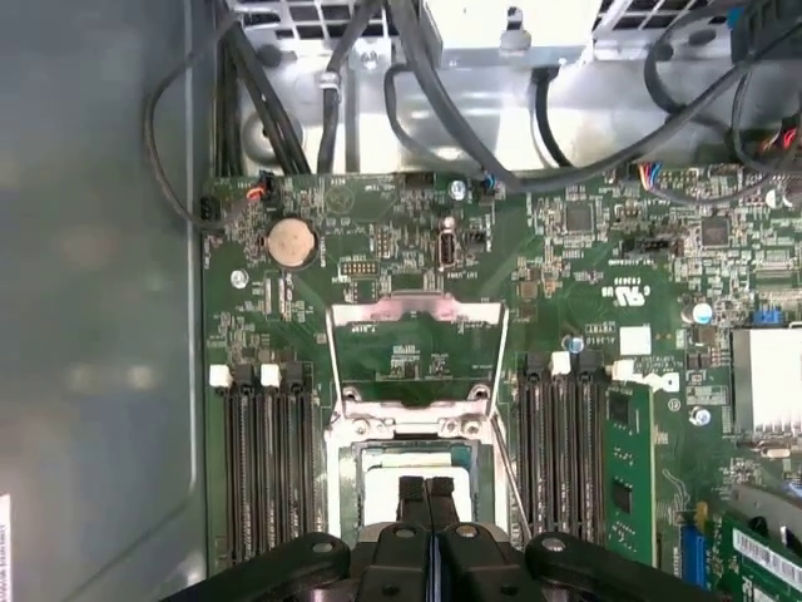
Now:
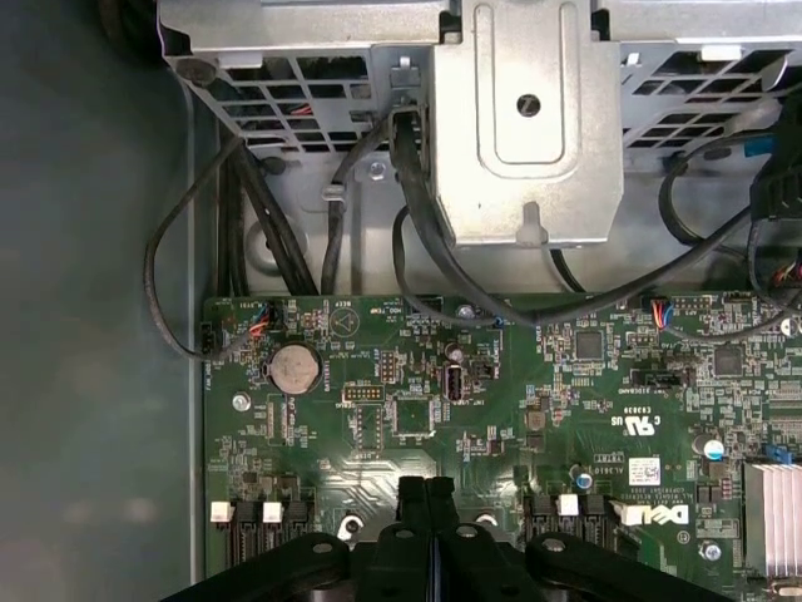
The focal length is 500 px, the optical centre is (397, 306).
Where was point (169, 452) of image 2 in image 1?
[169, 313]
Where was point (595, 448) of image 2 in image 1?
[587, 318]
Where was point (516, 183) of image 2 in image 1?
out of view
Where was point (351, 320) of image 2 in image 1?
[346, 197]
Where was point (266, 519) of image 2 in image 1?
[264, 382]
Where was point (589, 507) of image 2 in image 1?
[581, 365]
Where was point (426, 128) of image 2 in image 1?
out of view
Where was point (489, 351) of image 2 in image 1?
[481, 225]
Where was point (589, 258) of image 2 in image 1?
[578, 143]
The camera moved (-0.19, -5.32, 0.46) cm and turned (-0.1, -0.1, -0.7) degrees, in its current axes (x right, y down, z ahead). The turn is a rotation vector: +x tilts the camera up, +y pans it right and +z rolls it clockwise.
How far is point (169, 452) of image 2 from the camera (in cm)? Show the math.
Match in image 1: (169, 313)
Lens distortion: small
Corrected for the turn = (169, 313) rotated by (0.1, 0.1, 0.7) degrees = (170, 309)
Parallax in y = 309 - 452 = -143 px
Pixels from centre = 309 - 306 = 3 px
Depth = (focal length · move down - pixels from centre · move ahead) / parallax = (500 · (-5.32) - 3 · 0.46) / (-143) = (-2660 - 1.38) / (-143) = -2661.38 / (-143) = 18.6 cm
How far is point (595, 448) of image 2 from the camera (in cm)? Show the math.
Match in image 1: (587, 318)
Lens distortion: small
Corrected for the turn = (587, 318) rotated by (0.1, 0.1, 0.7) degrees = (588, 319)
Parallax in y = 319 - 448 = -129 px
Pixels from centre = 319 - 306 = 13 px
Depth = (focal length · move down - pixels from centre · move ahead) / parallax = (500 · (-5.32) - 13 · 0.46) / (-129) = (-2660 - 5.98) / (-129) = -2665.98 / (-129) = 20.7 cm
